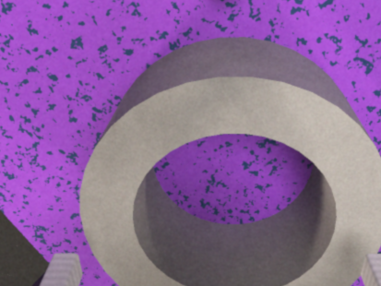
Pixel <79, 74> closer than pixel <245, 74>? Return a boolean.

false

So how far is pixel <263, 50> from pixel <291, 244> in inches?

They're about 3.4 in apart.

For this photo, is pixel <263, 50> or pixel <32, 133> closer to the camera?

Looks like pixel <263, 50>.

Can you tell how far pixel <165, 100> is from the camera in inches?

I'd say 5.5 in.

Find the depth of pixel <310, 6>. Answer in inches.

About 6.7 in from the camera.

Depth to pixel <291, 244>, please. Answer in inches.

7.5 in, roughly.

